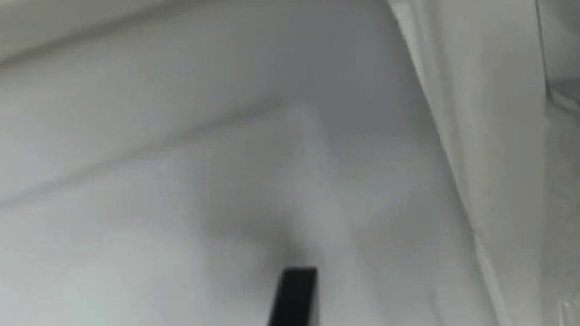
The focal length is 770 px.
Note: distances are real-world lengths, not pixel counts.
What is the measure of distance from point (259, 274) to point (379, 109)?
0.043 meters

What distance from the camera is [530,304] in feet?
1.057

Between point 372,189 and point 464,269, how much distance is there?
3.0 cm

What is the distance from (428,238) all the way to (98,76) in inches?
2.95

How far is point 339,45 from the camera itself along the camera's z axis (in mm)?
155

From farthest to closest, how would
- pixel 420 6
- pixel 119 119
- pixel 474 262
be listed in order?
1. pixel 420 6
2. pixel 474 262
3. pixel 119 119

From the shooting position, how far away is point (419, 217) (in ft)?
0.541

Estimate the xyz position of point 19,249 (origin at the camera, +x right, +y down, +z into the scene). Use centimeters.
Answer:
(-5.1, 1.7, 15.3)

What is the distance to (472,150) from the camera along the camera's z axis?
0.991 feet

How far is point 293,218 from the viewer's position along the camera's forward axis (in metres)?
0.160

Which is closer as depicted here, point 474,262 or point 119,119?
point 119,119

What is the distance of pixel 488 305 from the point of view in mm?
175

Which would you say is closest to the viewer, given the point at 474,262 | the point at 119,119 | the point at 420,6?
the point at 119,119

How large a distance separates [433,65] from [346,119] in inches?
5.64

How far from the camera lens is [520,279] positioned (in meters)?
0.318

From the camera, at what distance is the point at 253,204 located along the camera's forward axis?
0.158 meters

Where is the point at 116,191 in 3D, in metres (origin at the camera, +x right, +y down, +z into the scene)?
(-0.033, 0.006, 0.153)

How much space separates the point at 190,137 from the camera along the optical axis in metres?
0.154

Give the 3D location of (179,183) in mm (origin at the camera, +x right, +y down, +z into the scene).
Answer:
(-21, 4, 155)

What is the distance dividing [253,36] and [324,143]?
0.083 feet

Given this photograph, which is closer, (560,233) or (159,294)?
(159,294)

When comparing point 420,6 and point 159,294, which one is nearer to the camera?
point 159,294

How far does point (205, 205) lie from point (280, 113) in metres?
0.024
